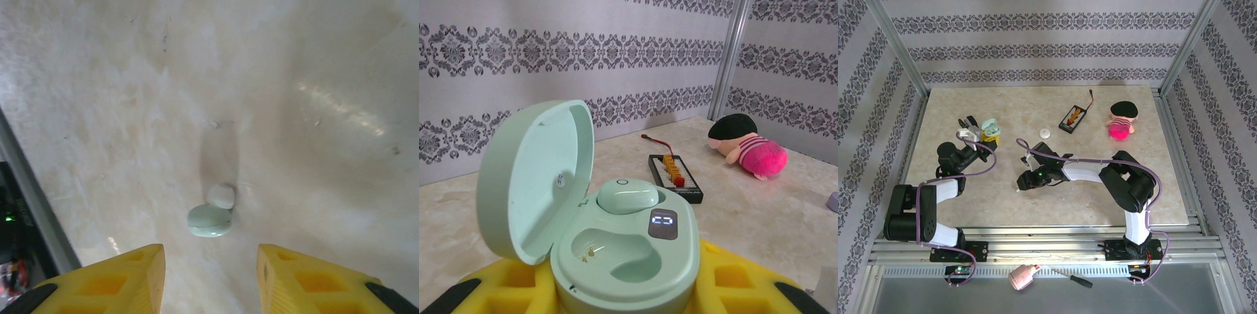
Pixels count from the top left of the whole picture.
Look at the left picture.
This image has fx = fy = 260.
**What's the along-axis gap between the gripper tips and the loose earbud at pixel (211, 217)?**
1.0 in ahead.

